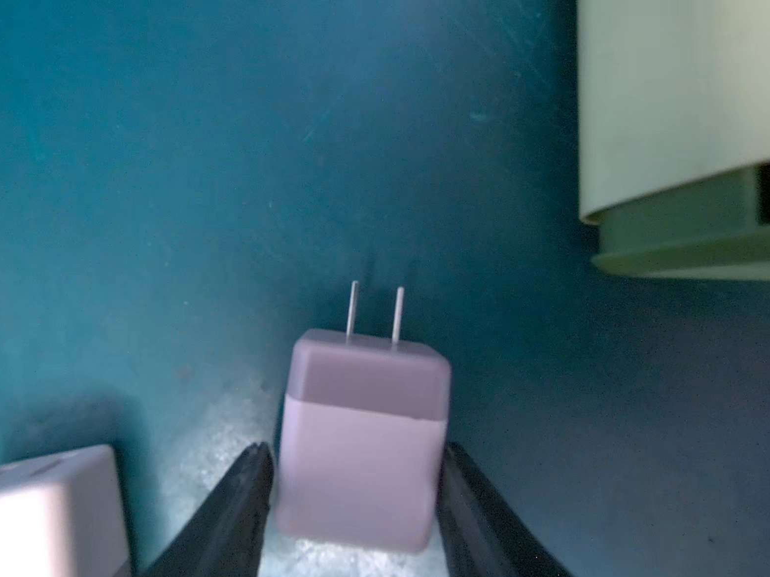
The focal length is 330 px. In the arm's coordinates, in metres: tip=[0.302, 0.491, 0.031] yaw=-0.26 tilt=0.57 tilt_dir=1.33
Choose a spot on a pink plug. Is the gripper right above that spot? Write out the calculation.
Pink plug: at (363, 487)
Where the gripper would land: (359, 480)
Gap right in the picture ≈ 0.001 m
Gap up in the picture ≈ 0.004 m
Picture right, in the arm's axes = (cos(yaw), sin(yaw)) = (cos(-0.26), sin(-0.26)) = (0.966, -0.257)
Picture up, in the arm's axes = (-sin(yaw), cos(yaw)) = (0.257, 0.966)
Move = gap right * picture right + gap up * picture up = 0.001 * (0.966, -0.257) + 0.004 * (0.257, 0.966) = (0.002, 0.004) m
Target = tip + move = (0.302, 0.491) + (0.002, 0.004) = (0.304, 0.495) m
Length of the move = sqrt(0.002^2 + 0.004^2) = 0.004 m
Lined up (within 0.02 m)? 0.004 < 0.02, so yes
